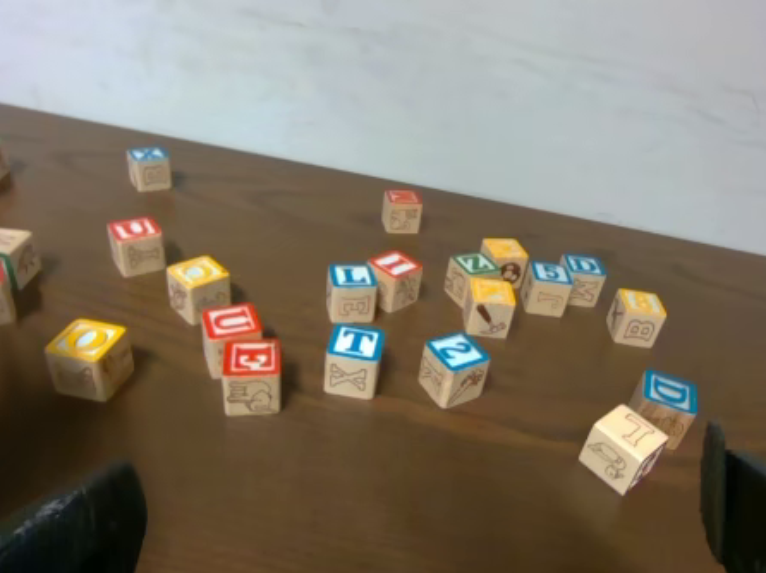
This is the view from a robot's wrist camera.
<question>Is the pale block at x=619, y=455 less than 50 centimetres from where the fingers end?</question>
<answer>yes</answer>
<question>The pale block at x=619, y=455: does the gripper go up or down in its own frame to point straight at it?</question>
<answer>down</answer>
